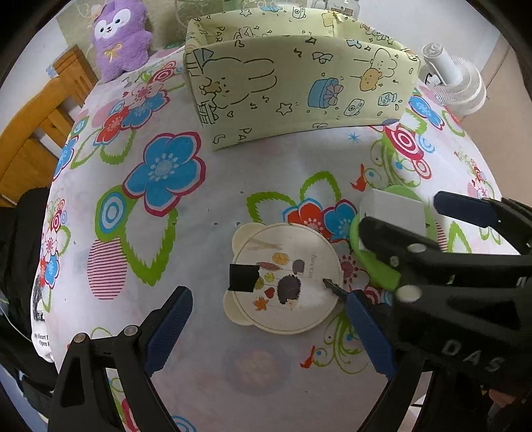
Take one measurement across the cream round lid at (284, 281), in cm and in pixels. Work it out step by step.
Real size ≈ 7.2 cm
Endpoints: (278, 333), (292, 223)
Size in pixels = √((292 − 278)² + (333 − 223)²) = 111 px
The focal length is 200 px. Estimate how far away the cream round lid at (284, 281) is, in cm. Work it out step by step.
Distance from the camera = focal length × real size / size in pixels = 200 × 7.2 / 111 = 13.0 cm
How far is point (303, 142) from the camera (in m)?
0.17
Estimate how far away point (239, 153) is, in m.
0.17
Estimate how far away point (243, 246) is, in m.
0.13
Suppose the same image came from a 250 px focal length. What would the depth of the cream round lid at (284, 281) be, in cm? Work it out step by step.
Distance from the camera = focal length × real size / size in pixels = 250 × 7.2 / 111 = 16.2 cm
